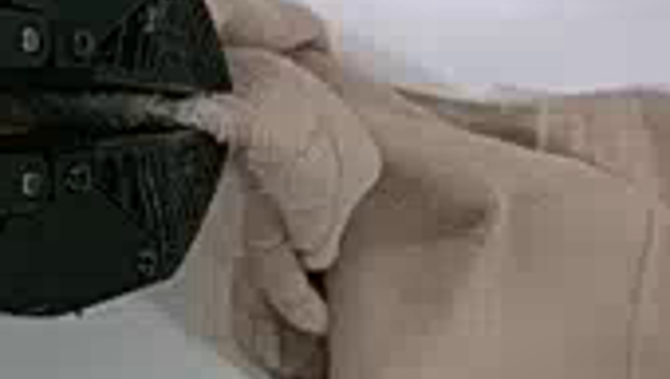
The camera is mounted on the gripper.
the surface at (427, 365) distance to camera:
16 in
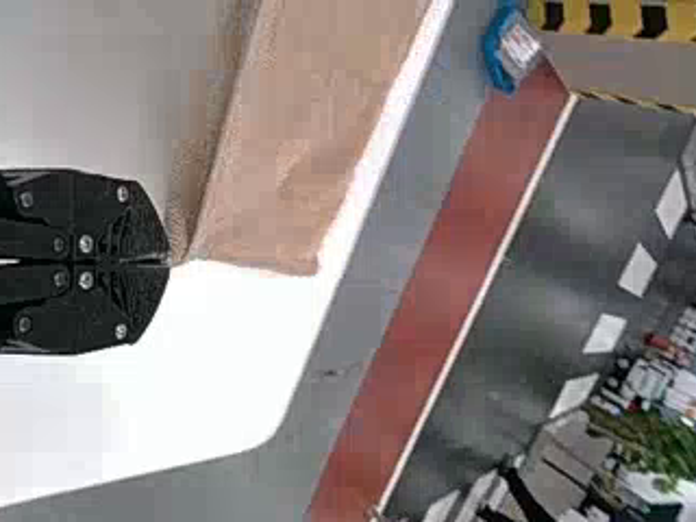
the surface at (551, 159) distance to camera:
117 in
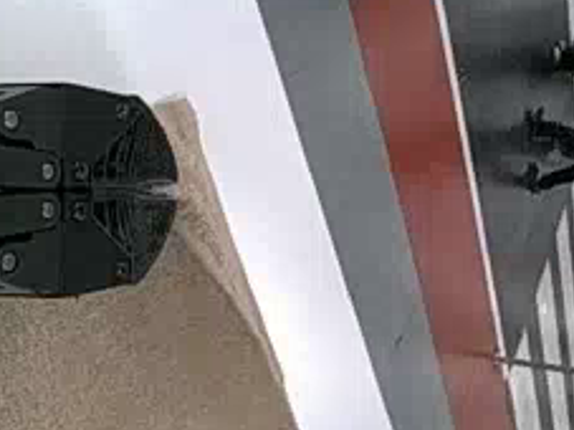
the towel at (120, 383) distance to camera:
13 in
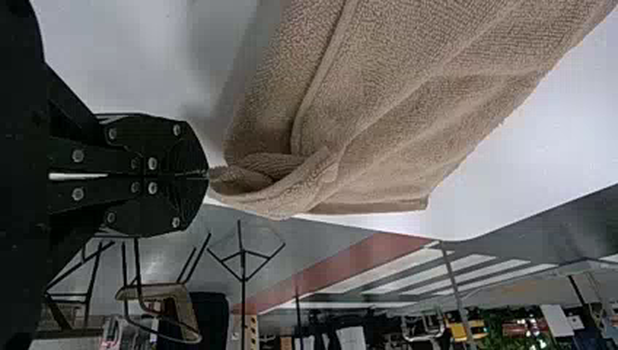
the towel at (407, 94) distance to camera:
8 in
